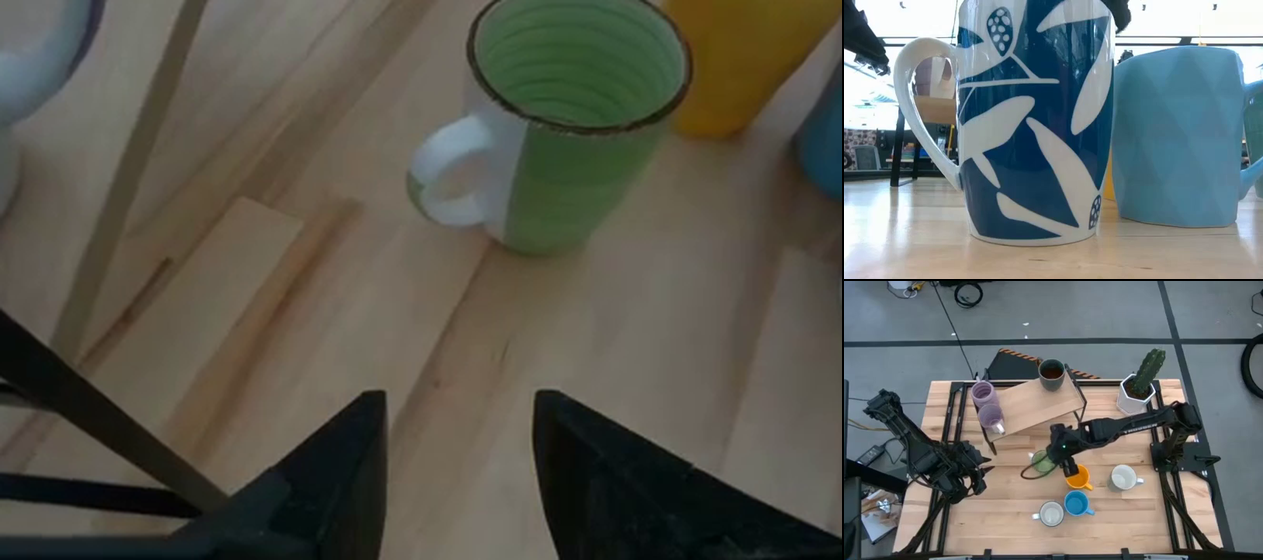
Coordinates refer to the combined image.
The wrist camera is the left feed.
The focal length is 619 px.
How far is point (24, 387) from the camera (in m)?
0.13
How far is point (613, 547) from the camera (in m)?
0.07
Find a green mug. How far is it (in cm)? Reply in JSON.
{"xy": [579, 107], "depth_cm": 28.7}
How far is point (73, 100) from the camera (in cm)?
16.4
